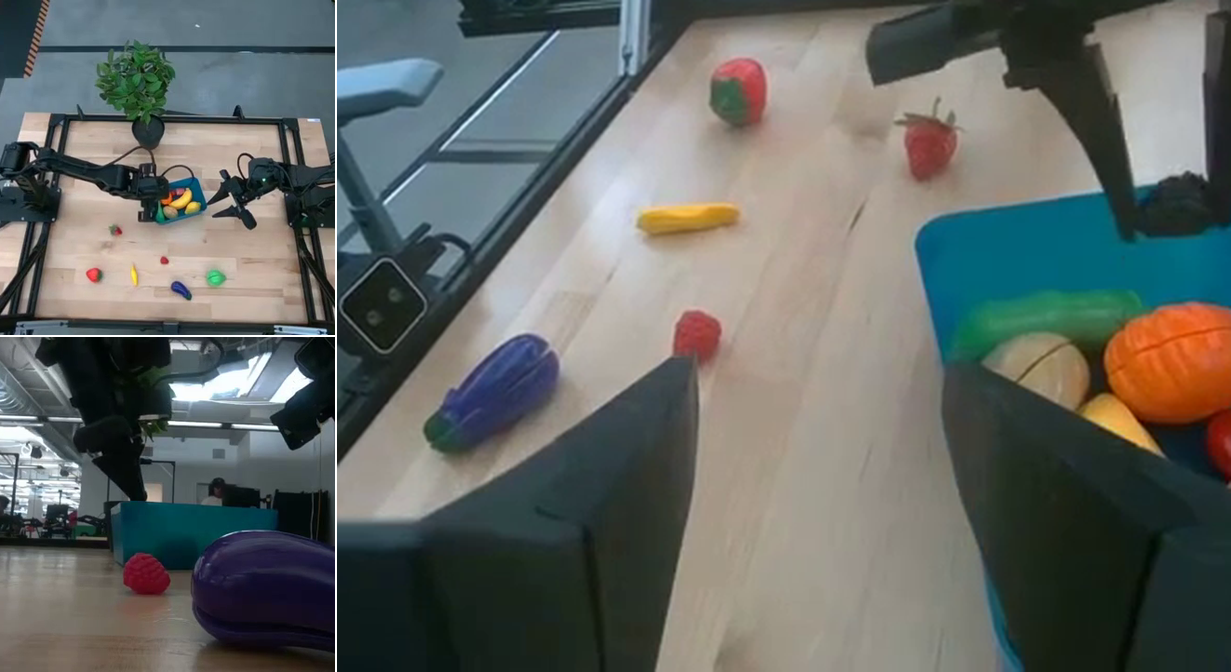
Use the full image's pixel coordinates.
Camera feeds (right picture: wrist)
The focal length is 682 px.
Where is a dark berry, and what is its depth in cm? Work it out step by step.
Pixel: (1171, 202)
Edges: (1164, 180), (1181, 235)
Size in pixels = √((1181 - 1164)² + (235 - 180)²) = 58 px
Physical size ≈ 2.1 cm
Depth = focal length × physical size / size in pixels = 682 × 2.1 / 58 = 24.7 cm
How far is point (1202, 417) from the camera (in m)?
0.258
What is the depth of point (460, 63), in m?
3.312
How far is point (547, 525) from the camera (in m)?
0.058
